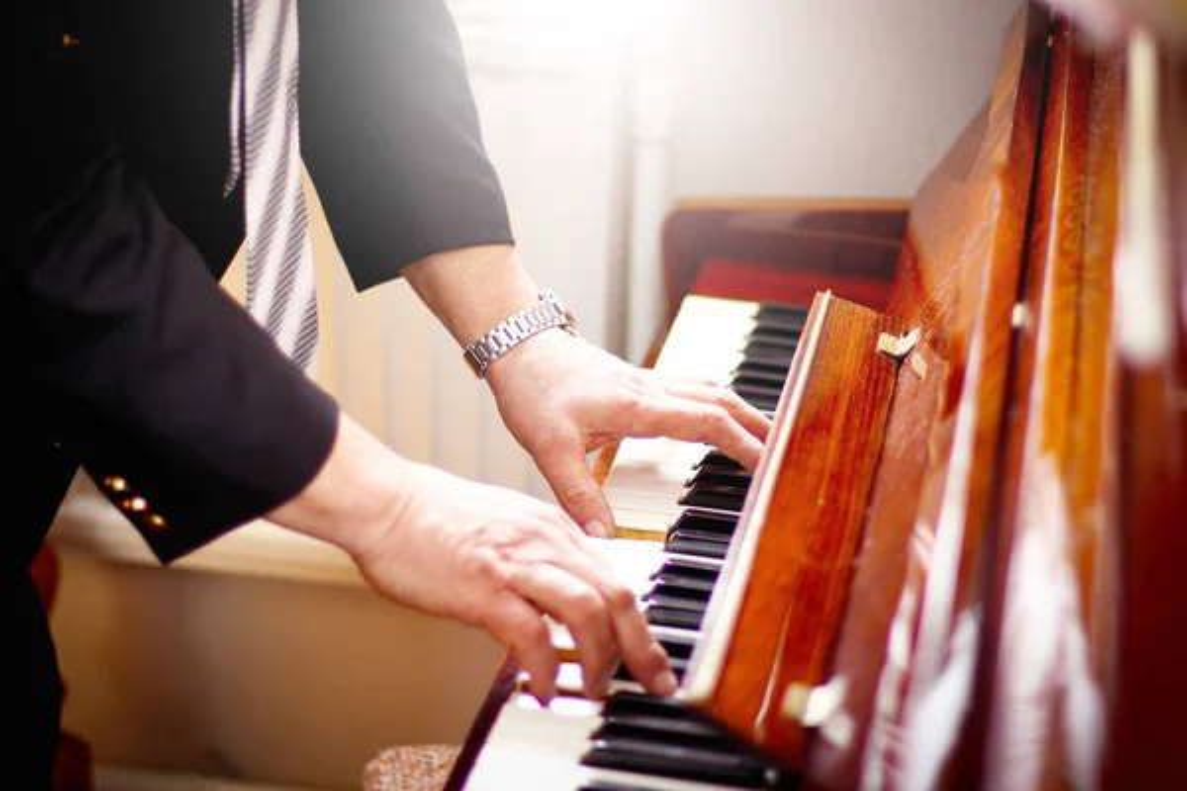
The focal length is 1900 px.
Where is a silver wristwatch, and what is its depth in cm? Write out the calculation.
Pixel: (519, 331)
Opposite edges: (467, 360), (564, 307)
Size in the image = √((564 − 467)² + (360 − 307)²) = 111 px
True size ≈ 7.7 cm
Distance = focal length × true size / size in the image = 1900 × 7.7 / 111 = 131.8 cm
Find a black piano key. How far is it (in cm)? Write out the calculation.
Pixel: (661, 730)
Opposite edges: (598, 726), (729, 738)
Size in the image = √((729 − 598)² + (738 − 726)²) = 132 px
True size ≈ 7.1 cm
Distance = focal length × true size / size in the image = 1900 × 7.1 / 132 = 102.2 cm
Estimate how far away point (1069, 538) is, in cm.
84.1
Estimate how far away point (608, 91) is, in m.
1.746
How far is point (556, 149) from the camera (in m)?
1.773
